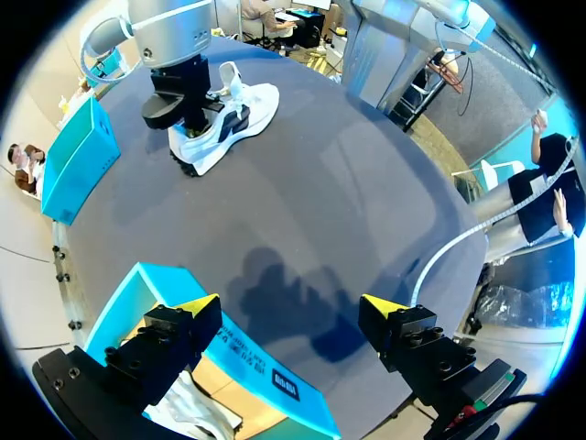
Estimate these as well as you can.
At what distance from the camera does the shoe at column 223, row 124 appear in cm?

31.8

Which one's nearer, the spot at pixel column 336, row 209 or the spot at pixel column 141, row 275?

spot at pixel column 141, row 275

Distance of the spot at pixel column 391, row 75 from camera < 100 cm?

yes

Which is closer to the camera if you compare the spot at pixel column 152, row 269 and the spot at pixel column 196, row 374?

spot at pixel column 152, row 269

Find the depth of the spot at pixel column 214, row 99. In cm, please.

24.1

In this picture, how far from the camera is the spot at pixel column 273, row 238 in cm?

34.7

